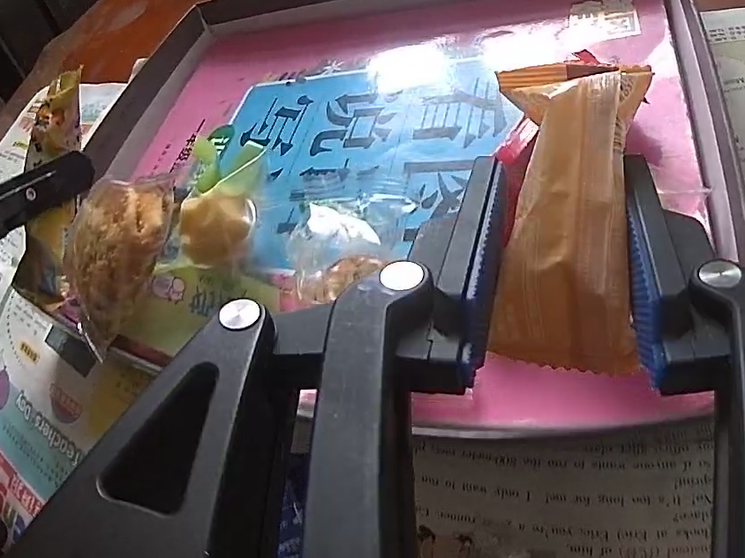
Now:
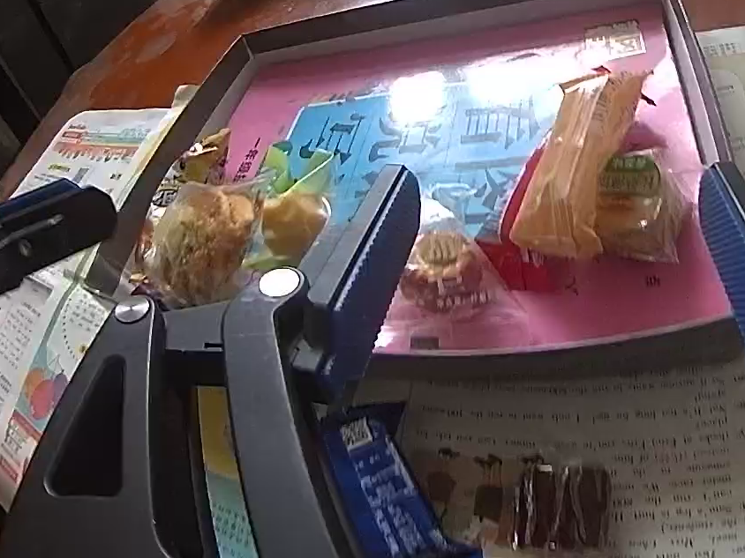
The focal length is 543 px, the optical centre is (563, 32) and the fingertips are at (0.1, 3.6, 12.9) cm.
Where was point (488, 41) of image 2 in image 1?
[460, 16]
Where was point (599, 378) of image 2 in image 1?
[558, 451]
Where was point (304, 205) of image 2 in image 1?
[225, 209]
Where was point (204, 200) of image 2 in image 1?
[111, 200]
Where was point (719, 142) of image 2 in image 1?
[724, 150]
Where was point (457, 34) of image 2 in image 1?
[427, 6]
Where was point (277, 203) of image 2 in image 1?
[197, 203]
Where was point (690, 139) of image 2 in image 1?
[689, 146]
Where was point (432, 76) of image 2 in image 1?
[395, 54]
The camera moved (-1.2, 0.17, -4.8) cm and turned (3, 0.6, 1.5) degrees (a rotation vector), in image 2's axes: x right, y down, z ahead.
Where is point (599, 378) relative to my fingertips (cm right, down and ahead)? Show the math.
In image 1: (558, 451)
Lens distortion: too large to triangulate
Depth: about 15.8 cm
Right of the camera: about 1.2 cm
Down from the camera: about 11.9 cm
From the fingertips = (right, down, depth) - fingertips = (1.2, 11.9, 15.8) - (0.1, 3.6, 12.9) = (1.1, 8.3, 2.9) cm
Would closing now pinch that exact spot? no
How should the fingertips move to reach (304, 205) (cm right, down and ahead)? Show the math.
In image 1: (225, 209)
Lens distortion: too large to triangulate
Depth: about 20.1 cm
Right of the camera: about -10.9 cm
Down from the camera: about 7.3 cm
From the fingertips = (right, down, depth) - fingertips = (-10.9, 7.3, 20.1) - (0.1, 3.6, 12.9) = (-11.0, 3.7, 7.2) cm
Would closing now pinch that exact spot? no
